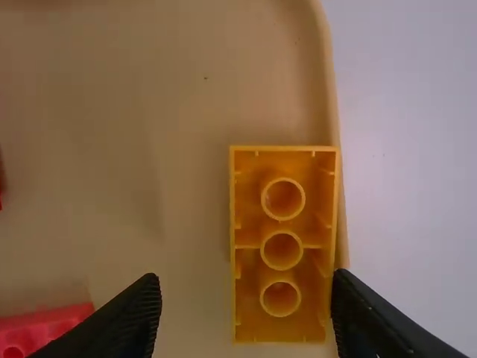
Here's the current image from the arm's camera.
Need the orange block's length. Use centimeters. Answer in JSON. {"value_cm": 6.3}
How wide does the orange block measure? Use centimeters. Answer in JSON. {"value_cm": 3.2}
